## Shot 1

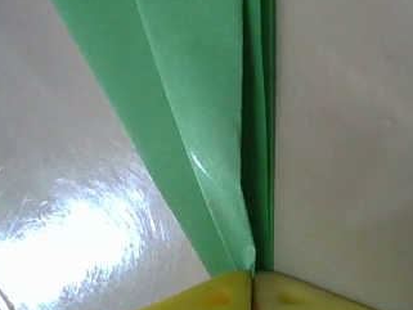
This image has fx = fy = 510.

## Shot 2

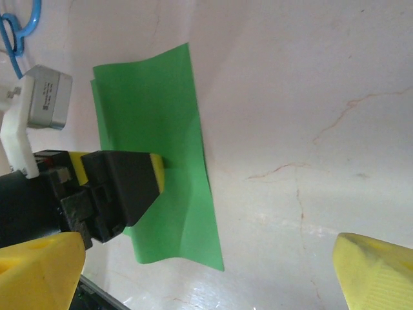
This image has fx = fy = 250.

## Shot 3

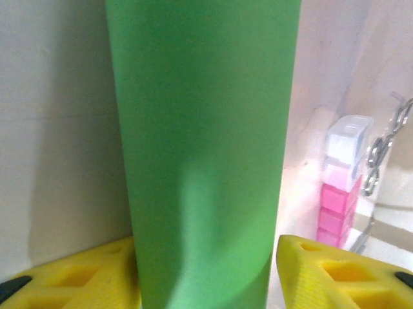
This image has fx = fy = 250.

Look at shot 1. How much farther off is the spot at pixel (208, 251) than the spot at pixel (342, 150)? It's 2.9 cm deeper.
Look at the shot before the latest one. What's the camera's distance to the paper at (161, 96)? 22.9 cm or so.
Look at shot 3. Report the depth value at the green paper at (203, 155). Somewhere near 5.9 cm.
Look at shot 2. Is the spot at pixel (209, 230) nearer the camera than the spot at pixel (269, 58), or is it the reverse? Closer: the spot at pixel (269, 58)
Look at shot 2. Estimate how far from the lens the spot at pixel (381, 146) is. 13.1 cm or so.
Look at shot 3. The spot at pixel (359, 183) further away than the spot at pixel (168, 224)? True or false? True
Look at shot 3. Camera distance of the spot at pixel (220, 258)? 7.1 cm.
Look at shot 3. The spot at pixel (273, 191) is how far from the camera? 7.7 cm, roughly.
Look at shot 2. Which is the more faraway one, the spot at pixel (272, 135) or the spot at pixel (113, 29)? The farther one is the spot at pixel (113, 29).
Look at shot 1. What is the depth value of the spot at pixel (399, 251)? Depth: 6.8 cm.
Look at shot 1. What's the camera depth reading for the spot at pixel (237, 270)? The camera is 9.2 cm from the spot at pixel (237, 270).
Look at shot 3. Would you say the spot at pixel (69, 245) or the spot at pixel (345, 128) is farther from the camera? The spot at pixel (345, 128) is further away.
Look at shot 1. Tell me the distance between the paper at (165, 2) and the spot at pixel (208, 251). 4.7 cm
